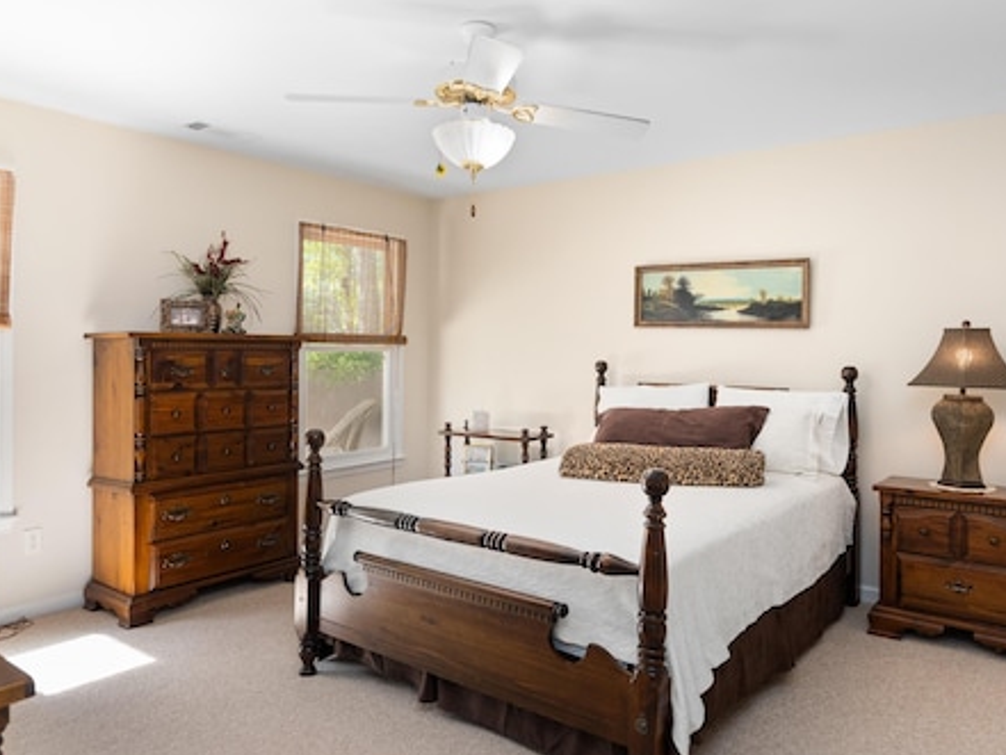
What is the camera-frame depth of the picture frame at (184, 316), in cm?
401.6
